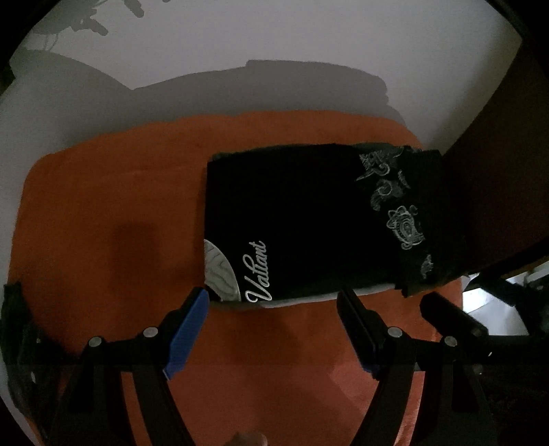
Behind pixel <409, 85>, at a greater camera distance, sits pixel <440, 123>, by 11.6cm.
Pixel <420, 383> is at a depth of 29.8cm.
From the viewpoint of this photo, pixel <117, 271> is 33.8cm away.
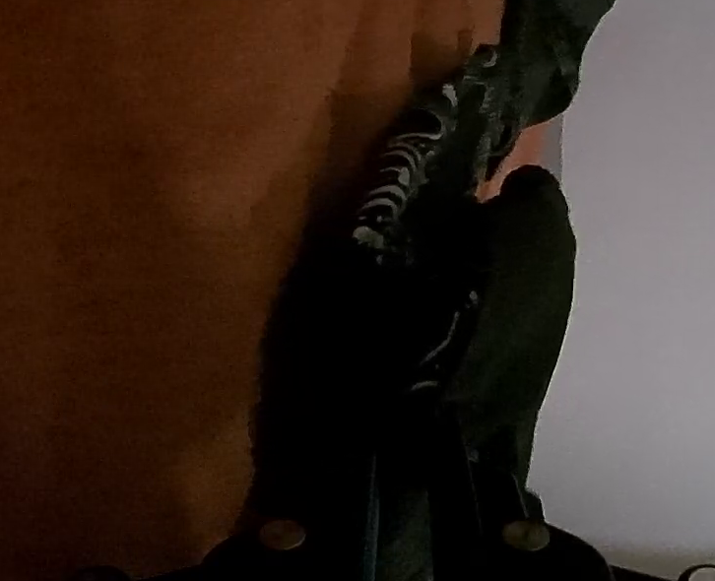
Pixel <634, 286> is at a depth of 129.1cm.
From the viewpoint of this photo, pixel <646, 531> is 139.8cm away.
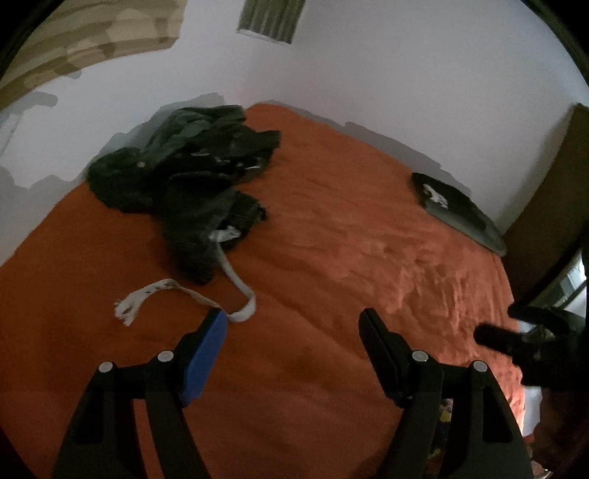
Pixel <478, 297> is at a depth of 50.7cm.
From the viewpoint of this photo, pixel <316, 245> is 47.8cm away.
